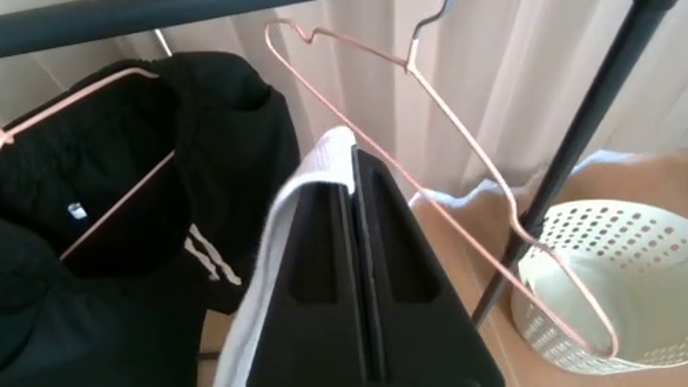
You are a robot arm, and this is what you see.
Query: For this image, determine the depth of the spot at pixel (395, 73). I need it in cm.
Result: roughly 92.8cm
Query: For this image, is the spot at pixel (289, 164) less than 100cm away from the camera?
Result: yes
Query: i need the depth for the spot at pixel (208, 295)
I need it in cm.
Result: roughly 61.6cm
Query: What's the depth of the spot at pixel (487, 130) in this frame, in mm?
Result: roughly 1212mm
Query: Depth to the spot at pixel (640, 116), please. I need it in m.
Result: roughly 1.312m
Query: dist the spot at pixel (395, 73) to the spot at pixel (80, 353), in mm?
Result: roughly 737mm
